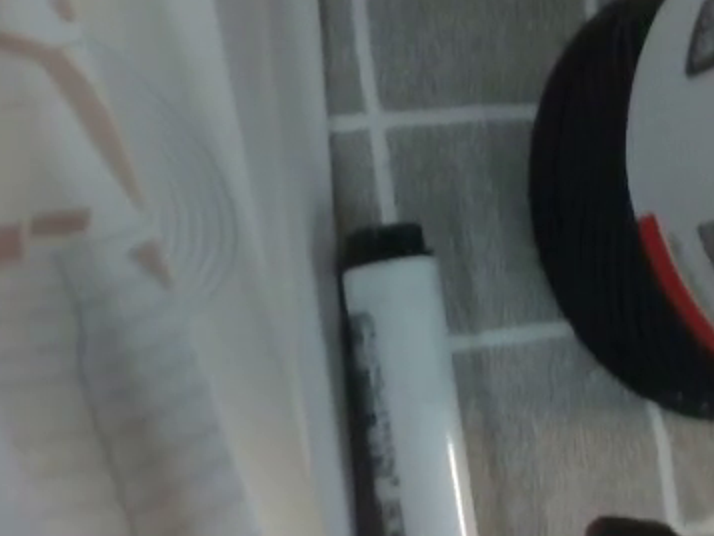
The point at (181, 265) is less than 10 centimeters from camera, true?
no
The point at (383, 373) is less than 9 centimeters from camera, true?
no
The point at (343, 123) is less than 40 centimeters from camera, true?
yes
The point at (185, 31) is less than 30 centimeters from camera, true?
yes
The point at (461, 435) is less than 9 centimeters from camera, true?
no
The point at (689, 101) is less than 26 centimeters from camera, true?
yes
